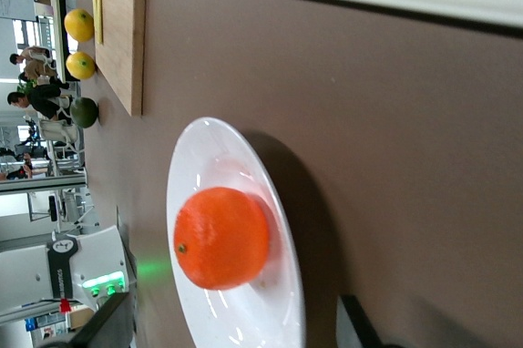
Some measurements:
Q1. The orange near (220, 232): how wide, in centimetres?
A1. 6.3 cm

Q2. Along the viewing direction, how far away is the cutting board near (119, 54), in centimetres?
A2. 56.5 cm

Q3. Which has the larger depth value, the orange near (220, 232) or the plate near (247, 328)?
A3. the plate

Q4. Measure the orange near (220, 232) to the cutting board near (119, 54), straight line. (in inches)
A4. 18.2 in

